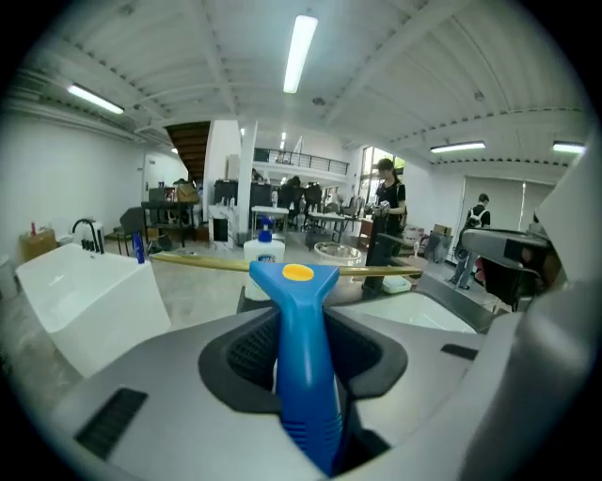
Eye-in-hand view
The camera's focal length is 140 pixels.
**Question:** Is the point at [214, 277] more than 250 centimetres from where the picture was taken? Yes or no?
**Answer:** no

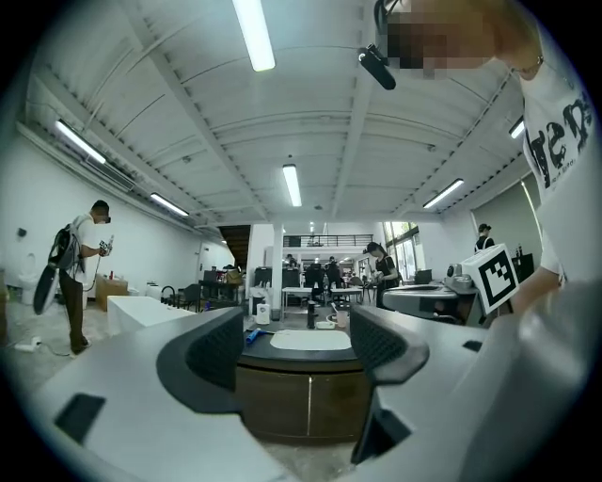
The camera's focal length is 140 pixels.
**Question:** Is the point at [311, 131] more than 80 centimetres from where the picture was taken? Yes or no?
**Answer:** yes

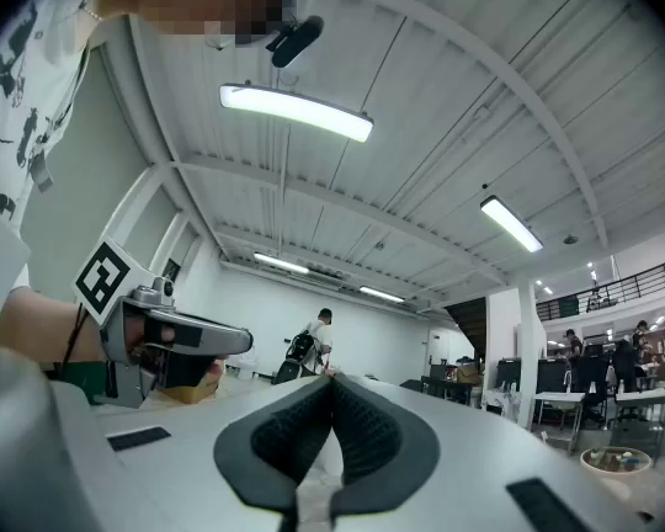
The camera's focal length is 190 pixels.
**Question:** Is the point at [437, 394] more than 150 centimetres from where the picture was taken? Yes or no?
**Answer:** yes

